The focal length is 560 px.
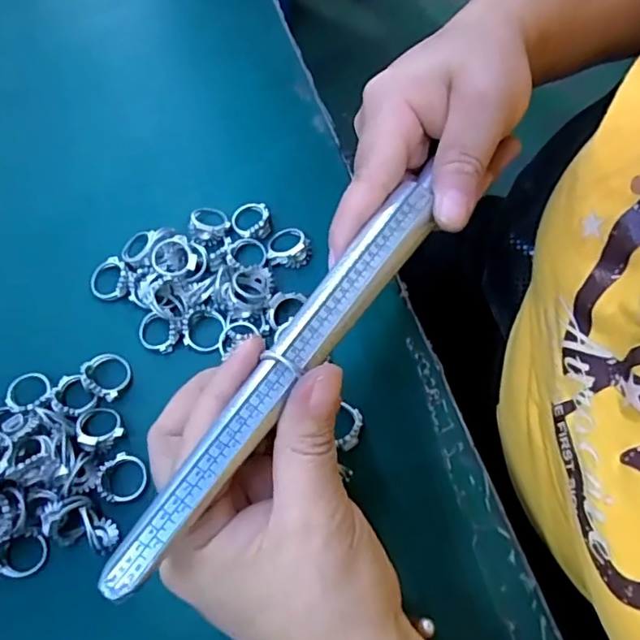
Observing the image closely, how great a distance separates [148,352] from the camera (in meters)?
0.289

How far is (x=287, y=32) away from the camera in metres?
0.364

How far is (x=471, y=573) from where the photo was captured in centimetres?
25.3

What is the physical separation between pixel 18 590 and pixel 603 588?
0.242 metres

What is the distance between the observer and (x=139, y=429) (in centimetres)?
27.8

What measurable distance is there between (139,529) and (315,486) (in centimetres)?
5.4

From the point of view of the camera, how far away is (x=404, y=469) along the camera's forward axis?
26.6 centimetres

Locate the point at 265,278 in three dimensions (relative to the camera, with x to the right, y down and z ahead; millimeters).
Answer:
(-29, -22, 296)

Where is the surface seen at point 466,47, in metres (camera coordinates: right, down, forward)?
(0.060, -0.111, 0.229)

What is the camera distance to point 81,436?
26.5 cm

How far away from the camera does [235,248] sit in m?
0.308

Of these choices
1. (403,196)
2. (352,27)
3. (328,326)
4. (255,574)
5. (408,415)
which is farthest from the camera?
(352,27)

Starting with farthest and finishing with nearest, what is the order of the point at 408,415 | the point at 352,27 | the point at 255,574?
1. the point at 352,27
2. the point at 408,415
3. the point at 255,574

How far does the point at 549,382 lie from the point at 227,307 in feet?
0.518

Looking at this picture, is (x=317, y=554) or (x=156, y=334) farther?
(x=156, y=334)

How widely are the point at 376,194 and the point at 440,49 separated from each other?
0.067 meters

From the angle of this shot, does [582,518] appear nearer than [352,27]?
Yes

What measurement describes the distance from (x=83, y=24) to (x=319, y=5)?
94.5cm

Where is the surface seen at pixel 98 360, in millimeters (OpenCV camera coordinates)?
(-112, 20, 285)

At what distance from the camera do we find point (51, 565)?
25.5 centimetres

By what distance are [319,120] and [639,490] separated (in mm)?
255

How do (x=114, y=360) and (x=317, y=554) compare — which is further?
(x=114, y=360)

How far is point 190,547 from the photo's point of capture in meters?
0.176
